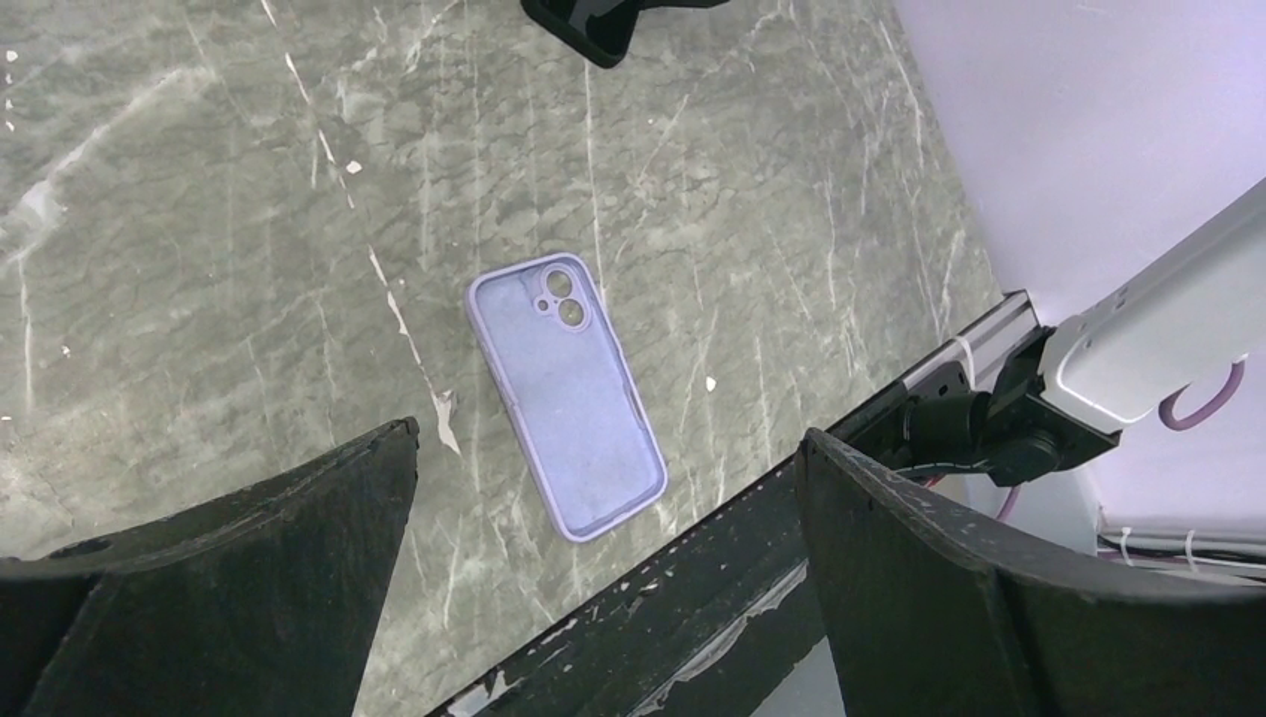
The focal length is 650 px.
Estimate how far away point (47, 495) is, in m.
0.235
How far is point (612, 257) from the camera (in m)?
0.398
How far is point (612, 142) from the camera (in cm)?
41.4
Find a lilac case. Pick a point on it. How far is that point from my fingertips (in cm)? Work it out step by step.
Where the fingertips would meet: at (604, 438), depth: about 14.9 cm
Lilac case: at (551, 347), depth: about 36.0 cm
Forward = object depth - fingertip depth = 36.0 - 14.9 = 21.1 cm
Right of the fingertips: about -3.8 cm
Down from the fingertips: about -2.6 cm
Distance = sqrt(forward^2 + right^2 + down^2) = sqrt(21.1^2 + (-3.8)^2 + (-2.6)^2) = 21.6 cm
